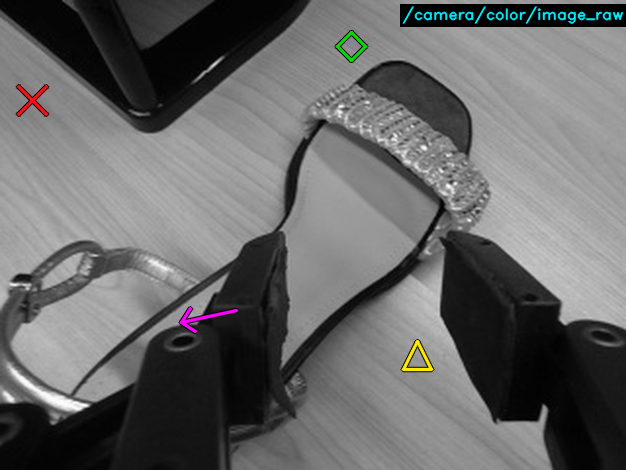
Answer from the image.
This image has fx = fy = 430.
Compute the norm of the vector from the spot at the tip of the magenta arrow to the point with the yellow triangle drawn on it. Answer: 11.0 centimeters.
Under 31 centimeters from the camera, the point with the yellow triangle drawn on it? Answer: Yes.
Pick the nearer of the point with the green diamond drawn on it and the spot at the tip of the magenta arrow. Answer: The spot at the tip of the magenta arrow.
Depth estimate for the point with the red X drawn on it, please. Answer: 24.6 centimeters.
